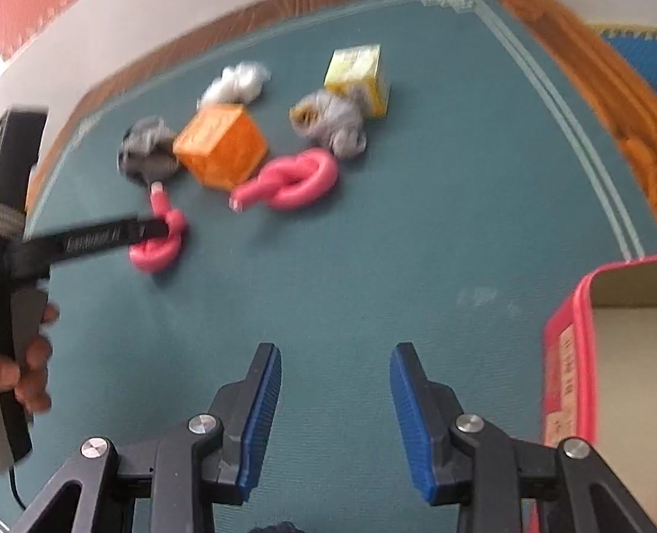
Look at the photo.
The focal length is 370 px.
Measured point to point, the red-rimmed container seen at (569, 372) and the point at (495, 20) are 16 in apart.
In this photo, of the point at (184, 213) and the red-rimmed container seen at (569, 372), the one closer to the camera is the red-rimmed container seen at (569, 372).
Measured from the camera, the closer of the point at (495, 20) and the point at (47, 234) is the point at (47, 234).
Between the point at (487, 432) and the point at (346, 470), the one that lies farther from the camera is the point at (346, 470).
